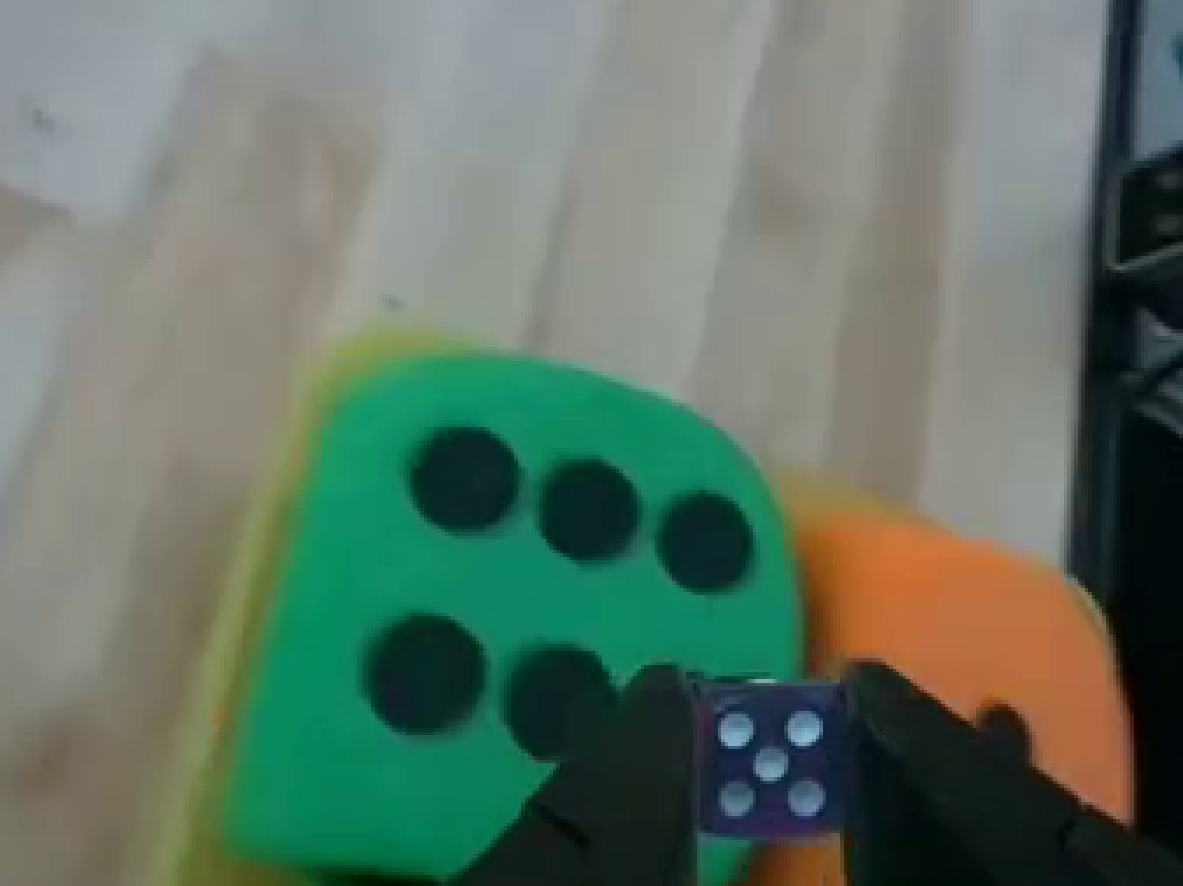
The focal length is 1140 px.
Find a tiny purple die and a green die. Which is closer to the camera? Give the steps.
Tiny purple die: at (771, 723), depth ≈ 9.6 cm
Green die: at (537, 551), depth ≈ 16.3 cm
Comparison: 9.6 < 16.3
Closer: tiny purple die
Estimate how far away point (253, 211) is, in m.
0.24
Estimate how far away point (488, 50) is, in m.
0.28
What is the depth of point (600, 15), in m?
0.30
